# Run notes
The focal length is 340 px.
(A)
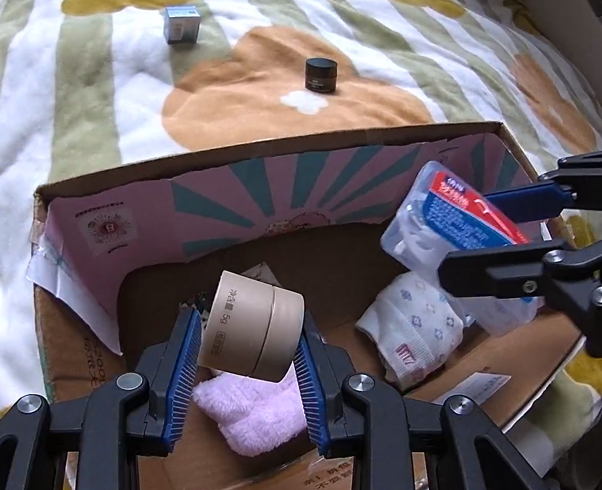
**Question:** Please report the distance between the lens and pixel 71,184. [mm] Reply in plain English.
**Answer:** Pixel 71,184 sits 125 millimeters from the camera.

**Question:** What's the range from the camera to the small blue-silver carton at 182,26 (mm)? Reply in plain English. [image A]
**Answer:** The camera is separated from the small blue-silver carton at 182,26 by 315 millimeters.

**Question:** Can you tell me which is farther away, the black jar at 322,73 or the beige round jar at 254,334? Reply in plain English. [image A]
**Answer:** Of the black jar at 322,73 and the beige round jar at 254,334, the one sitting further away is the black jar.

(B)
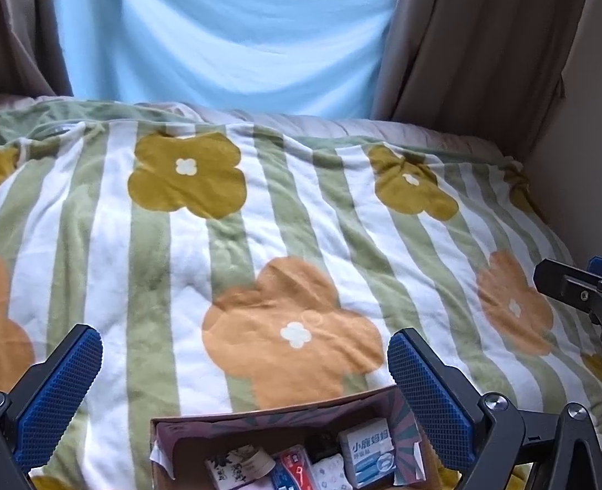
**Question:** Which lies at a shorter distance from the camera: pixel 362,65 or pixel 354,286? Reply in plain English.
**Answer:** In the depth comparison of pixel 362,65 and pixel 354,286, the closer one is pixel 354,286.

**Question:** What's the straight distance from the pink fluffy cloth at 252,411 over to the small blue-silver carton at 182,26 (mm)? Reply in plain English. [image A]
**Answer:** Going straight from the pink fluffy cloth at 252,411 to the small blue-silver carton at 182,26 covers 385 millimeters.

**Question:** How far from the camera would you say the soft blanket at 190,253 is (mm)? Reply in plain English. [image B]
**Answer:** The depth of the soft blanket at 190,253 is 548 millimeters.

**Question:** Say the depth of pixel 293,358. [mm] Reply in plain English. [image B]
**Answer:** The camera sees pixel 293,358 at a depth of 483 millimeters.

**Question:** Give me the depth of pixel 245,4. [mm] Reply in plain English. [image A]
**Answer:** In camera coordinates, pixel 245,4 has a depth of 395 millimeters.

